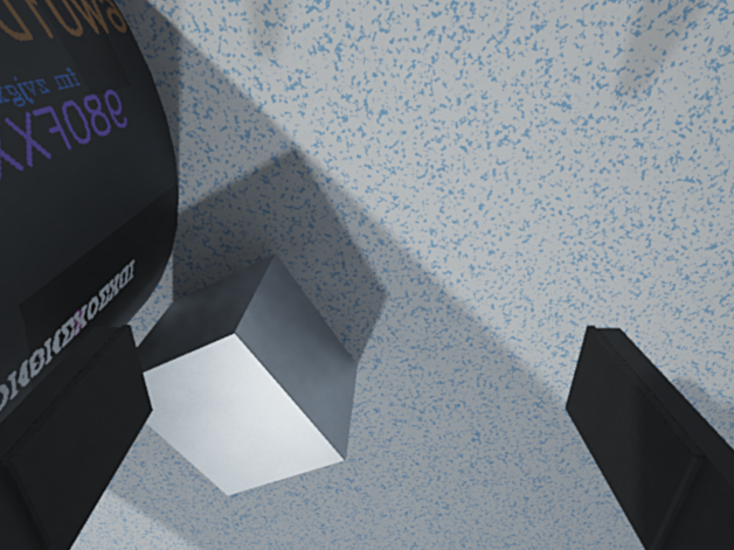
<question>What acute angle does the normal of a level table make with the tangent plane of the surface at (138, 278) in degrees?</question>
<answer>0°</answer>
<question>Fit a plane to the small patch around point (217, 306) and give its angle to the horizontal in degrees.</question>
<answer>90°</answer>
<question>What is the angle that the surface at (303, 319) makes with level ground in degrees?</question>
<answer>90°</answer>
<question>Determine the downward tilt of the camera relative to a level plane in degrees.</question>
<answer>57°</answer>
